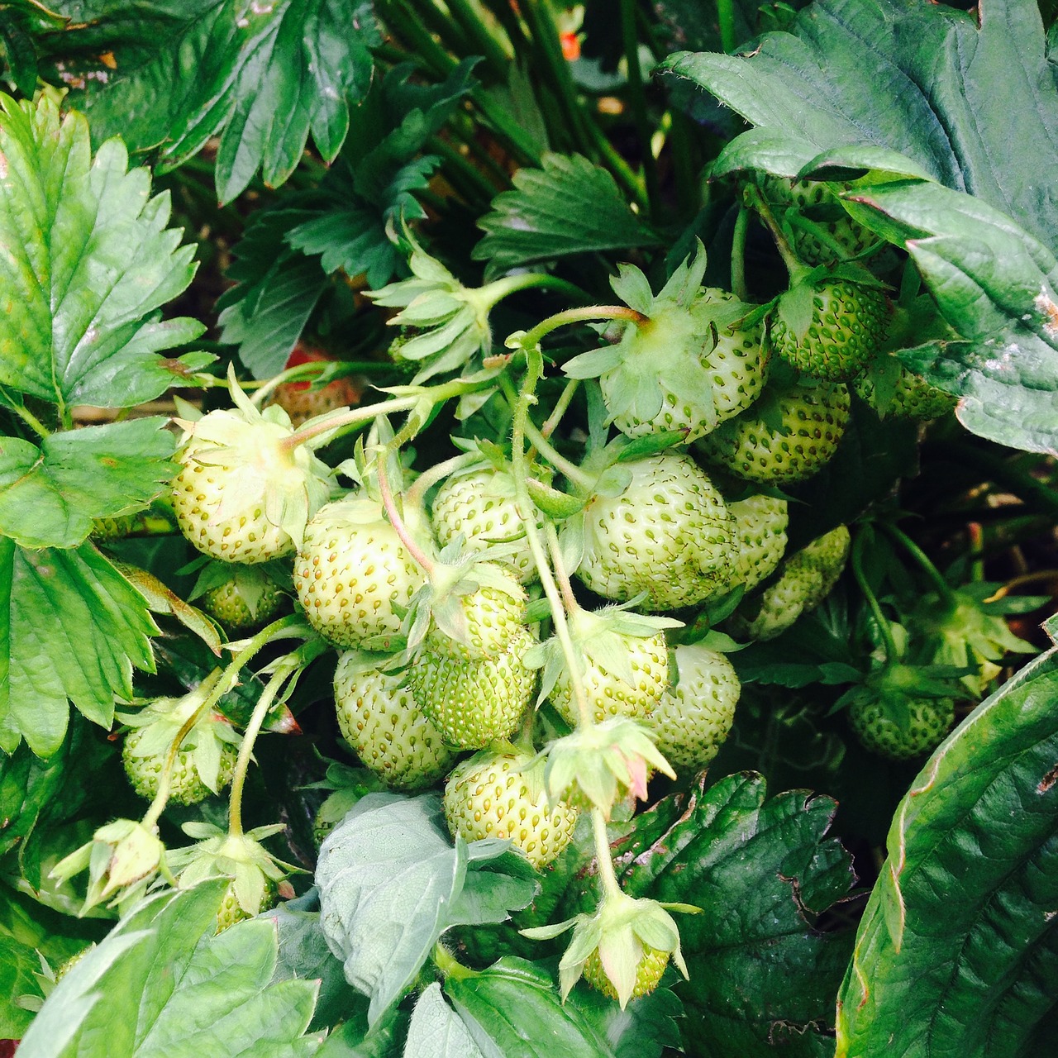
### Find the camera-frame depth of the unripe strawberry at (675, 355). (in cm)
Approx. 25.9 centimetres.

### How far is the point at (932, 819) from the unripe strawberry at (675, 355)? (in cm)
Approx. 8.5 centimetres.

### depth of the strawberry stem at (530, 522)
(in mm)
Approx. 251 millimetres.

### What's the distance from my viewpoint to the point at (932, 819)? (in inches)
Approx. 9.7 inches.

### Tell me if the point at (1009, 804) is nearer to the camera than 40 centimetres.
Yes.

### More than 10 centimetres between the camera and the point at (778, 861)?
Yes.

